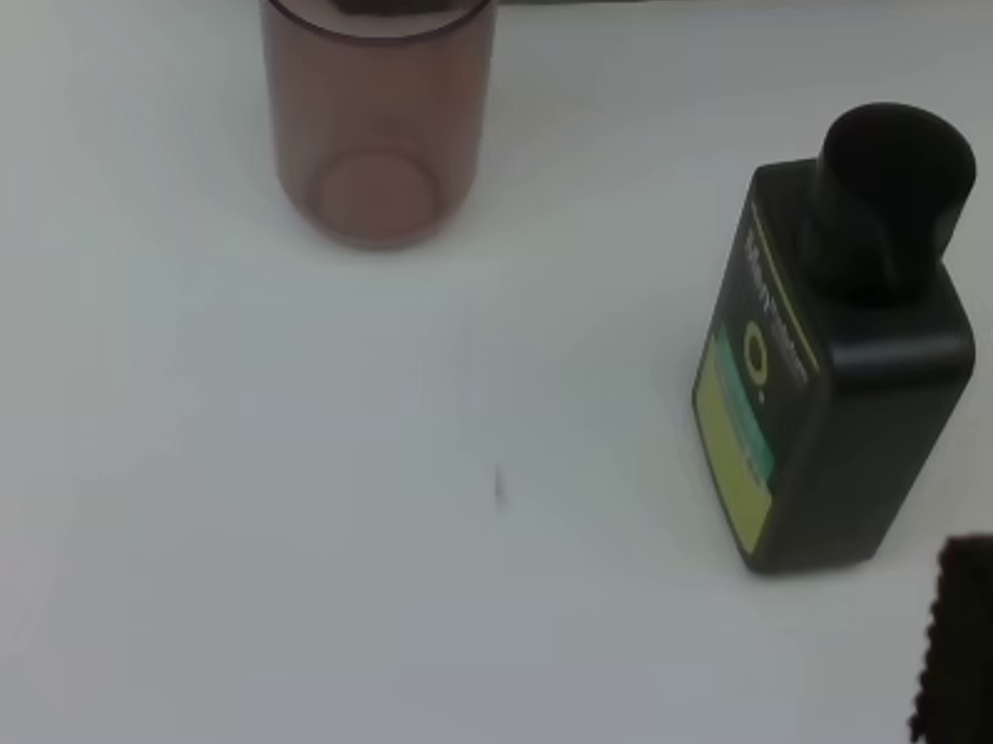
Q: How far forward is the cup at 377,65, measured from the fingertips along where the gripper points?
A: 0.285 meters
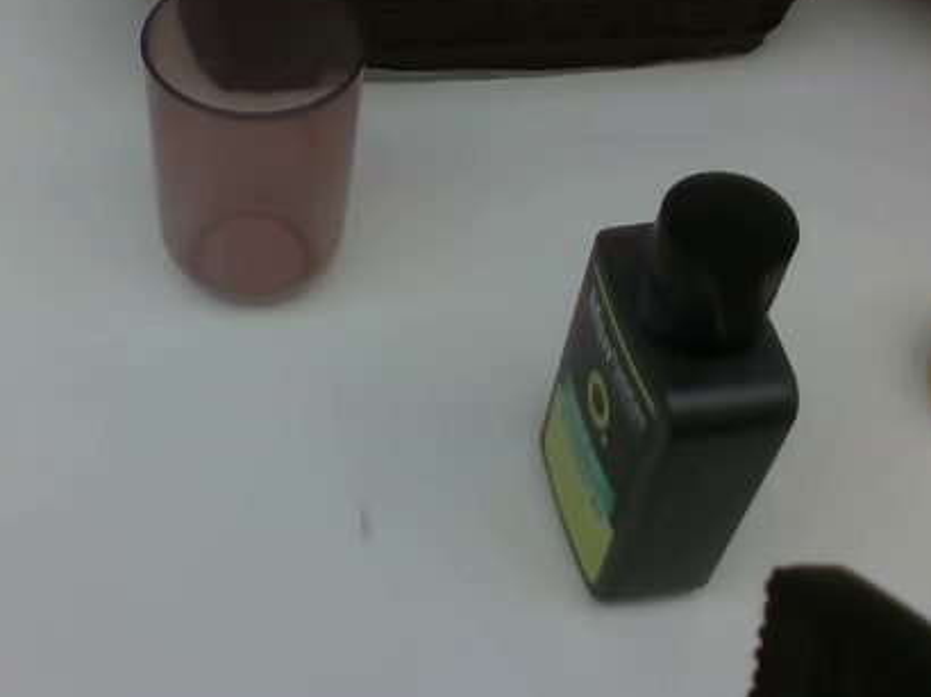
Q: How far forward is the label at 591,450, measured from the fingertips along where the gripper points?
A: 0.233 meters
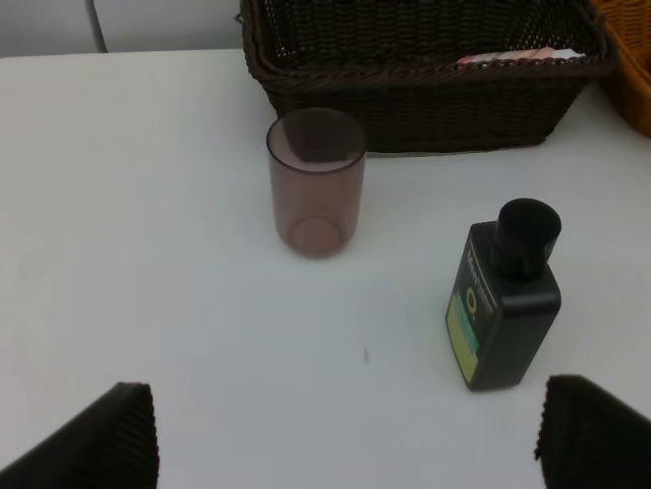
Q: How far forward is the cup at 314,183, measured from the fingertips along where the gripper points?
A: 0.286 meters
